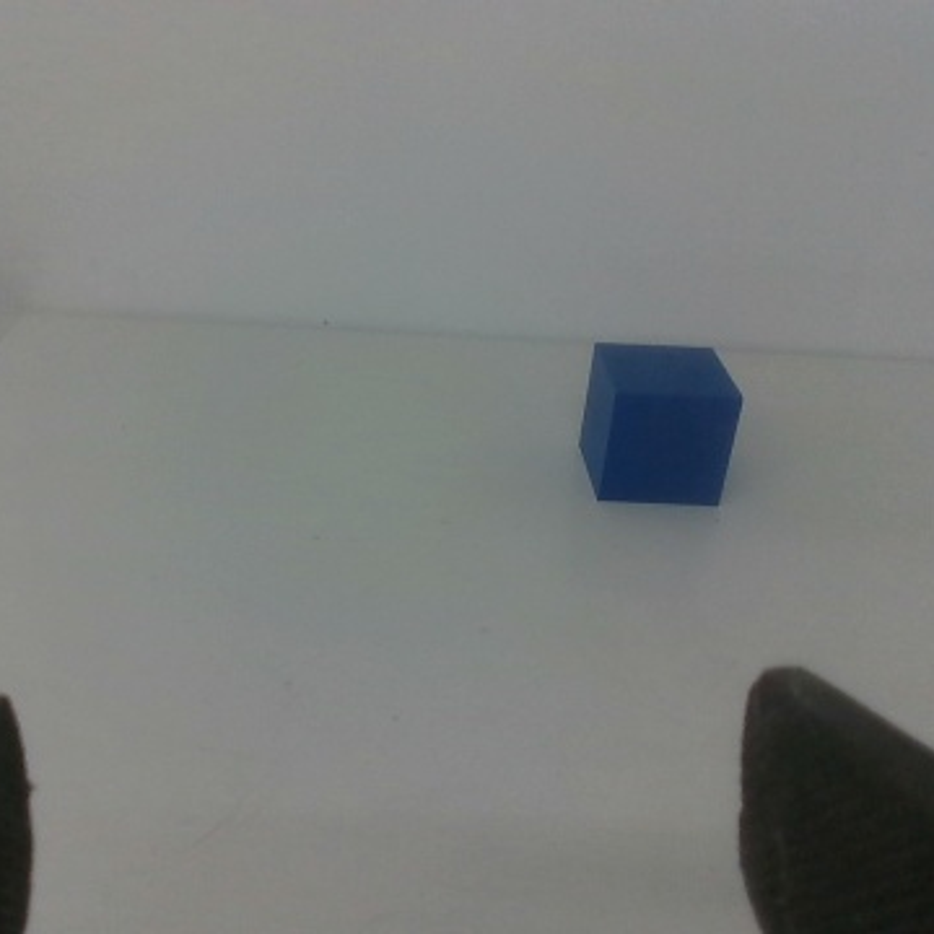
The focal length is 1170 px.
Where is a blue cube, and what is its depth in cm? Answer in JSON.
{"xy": [660, 411], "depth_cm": 46.5}
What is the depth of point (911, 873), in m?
0.086
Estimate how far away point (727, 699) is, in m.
0.383
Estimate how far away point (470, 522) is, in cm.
47.6
